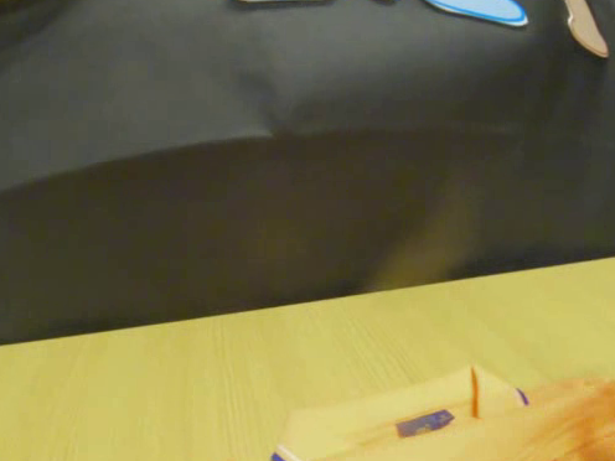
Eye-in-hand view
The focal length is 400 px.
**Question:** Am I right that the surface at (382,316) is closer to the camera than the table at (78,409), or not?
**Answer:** No

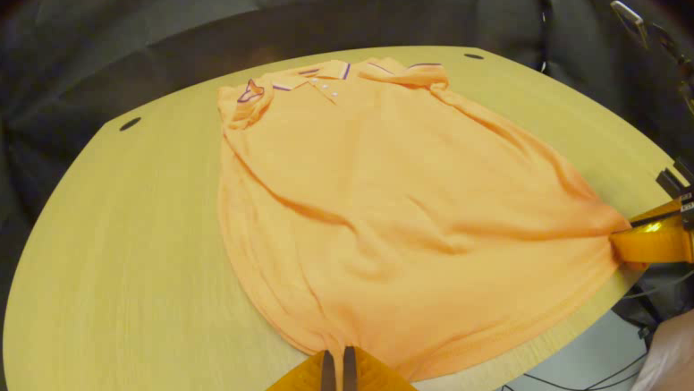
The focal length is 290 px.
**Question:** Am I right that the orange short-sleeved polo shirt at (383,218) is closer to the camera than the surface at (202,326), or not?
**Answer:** No

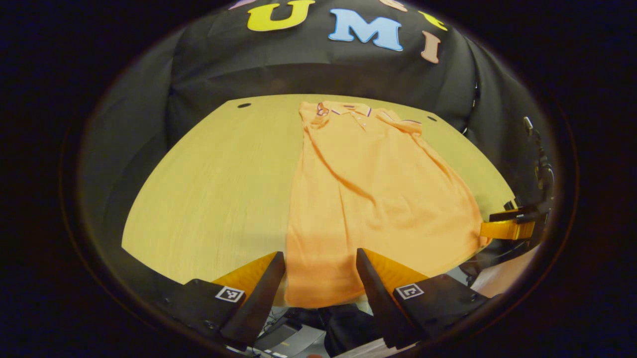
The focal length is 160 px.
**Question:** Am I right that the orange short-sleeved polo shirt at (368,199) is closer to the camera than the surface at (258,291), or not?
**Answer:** No

